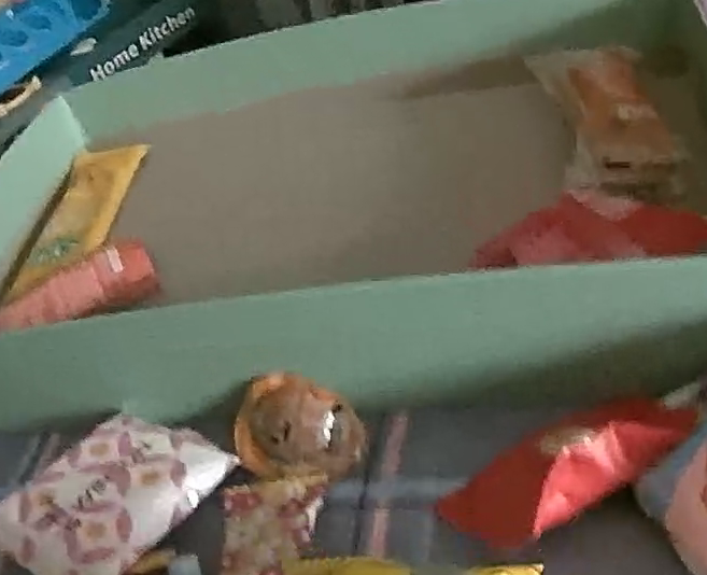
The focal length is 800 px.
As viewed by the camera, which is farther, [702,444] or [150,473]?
[150,473]

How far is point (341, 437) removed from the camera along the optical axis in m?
0.253

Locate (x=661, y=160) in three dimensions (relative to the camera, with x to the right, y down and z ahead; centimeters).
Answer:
(12.3, -5.5, 30.8)

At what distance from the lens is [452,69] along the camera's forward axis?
434 mm

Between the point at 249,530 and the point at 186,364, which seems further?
the point at 186,364

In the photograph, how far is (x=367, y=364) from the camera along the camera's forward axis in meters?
0.261

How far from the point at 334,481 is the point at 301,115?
0.266 meters

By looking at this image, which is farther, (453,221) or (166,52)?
(166,52)

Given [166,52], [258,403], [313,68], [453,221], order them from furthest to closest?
[166,52] → [313,68] → [453,221] → [258,403]

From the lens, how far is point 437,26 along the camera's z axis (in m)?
0.421

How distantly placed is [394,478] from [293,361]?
52 millimetres

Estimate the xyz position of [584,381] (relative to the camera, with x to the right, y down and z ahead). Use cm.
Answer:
(7.4, 2.9, 24.7)

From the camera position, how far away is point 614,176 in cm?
30.6

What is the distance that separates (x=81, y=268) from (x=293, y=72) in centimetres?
16.6

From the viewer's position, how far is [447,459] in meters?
0.252

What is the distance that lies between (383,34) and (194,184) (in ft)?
0.434

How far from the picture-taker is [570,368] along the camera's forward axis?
24.5 cm

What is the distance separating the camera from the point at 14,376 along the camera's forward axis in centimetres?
30.1

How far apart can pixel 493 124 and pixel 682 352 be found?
202mm

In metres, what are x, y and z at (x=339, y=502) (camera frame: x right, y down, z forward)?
(-0.005, 0.069, 0.252)

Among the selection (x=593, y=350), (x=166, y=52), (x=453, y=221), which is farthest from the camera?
(x=166, y=52)

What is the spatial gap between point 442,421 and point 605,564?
0.078 metres

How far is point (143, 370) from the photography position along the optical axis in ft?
0.930
